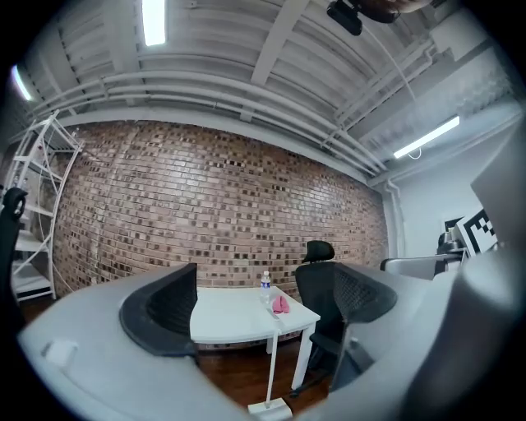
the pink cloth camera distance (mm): 610
